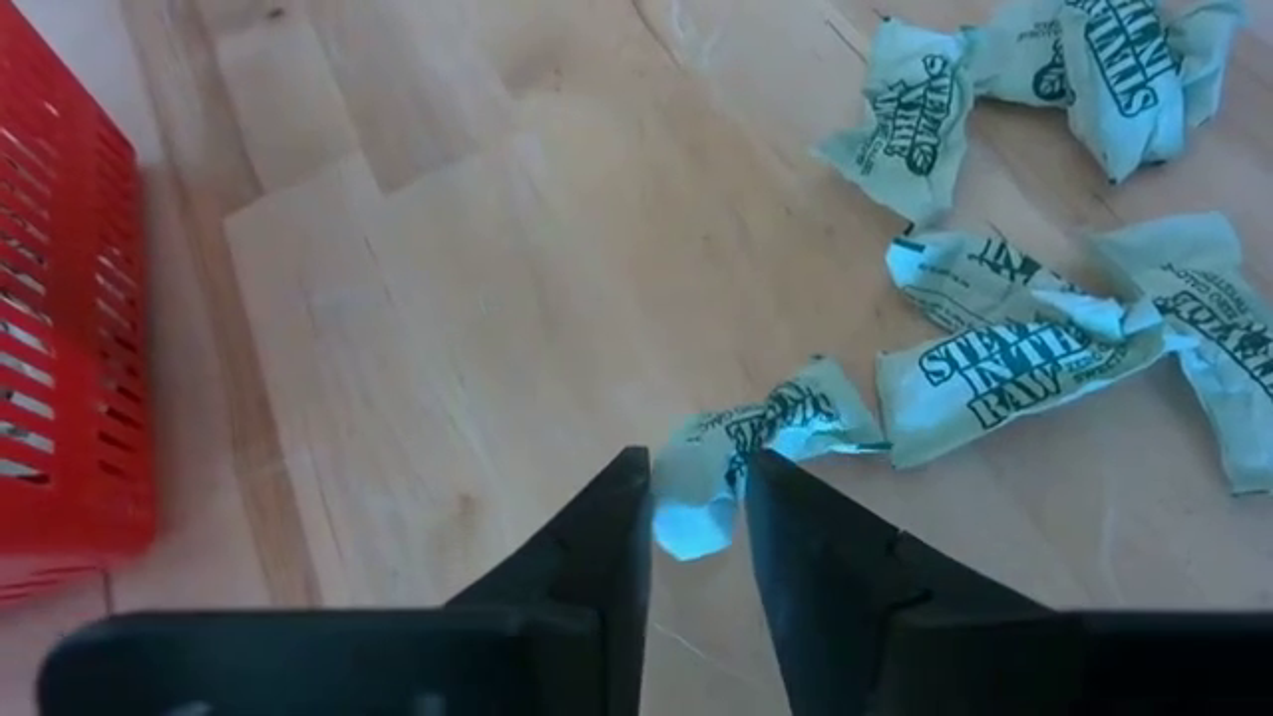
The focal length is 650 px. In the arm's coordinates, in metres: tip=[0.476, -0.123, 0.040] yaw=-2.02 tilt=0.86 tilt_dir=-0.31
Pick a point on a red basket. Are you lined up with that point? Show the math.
Red basket: at (76, 486)
Going straight down, the gripper lands at: (701, 477)
Offset right in the picture: about -0.119 m
Offset up in the picture: about 0.003 m
Picture right, in the arm's axes = (cos(yaw), sin(yaw)) = (cos(-2.02), sin(-2.02)) = (-0.434, -0.901)
Picture up, in the arm's axes = (-sin(yaw), cos(yaw)) = (0.901, -0.434)
Move = offset right * picture right + offset up * picture up = -0.119 * (-0.434, -0.901) + 0.003 * (0.901, -0.434) = (0.054, 0.106) m
Goal = tip + move = (0.476, -0.123) + (0.054, 0.106) = (0.530, -0.017) m
Length of the move = sqrt(0.054^2 + 0.106^2) = 0.119 m
Lined up (within 0.02 m)? 0.119 >= 0.02, so no
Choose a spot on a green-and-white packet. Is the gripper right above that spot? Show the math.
Green-and-white packet: at (1174, 257)
Going straight down, the gripper lands at: (701, 477)
Offset right in the picture: about 0.097 m
Offset up in the picture: about 0.046 m
Picture right, in the arm's axes = (cos(yaw), sin(yaw)) = (cos(-2.02), sin(-2.02)) = (-0.434, -0.901)
Picture up, in the arm's axes = (-sin(yaw), cos(yaw)) = (0.901, -0.434)
Move = offset right * picture right + offset up * picture up = 0.097 * (-0.434, -0.901) + 0.046 * (0.901, -0.434) = (-0.001, -0.107) m
Goal = tip + move = (0.476, -0.123) + (-0.001, -0.107) = (0.475, -0.230) m
Length of the move = sqrt((-0.001)^2 + (-0.107)^2) = 0.107 m
Lined up (within 0.02 m)? 0.107 >= 0.02, so no
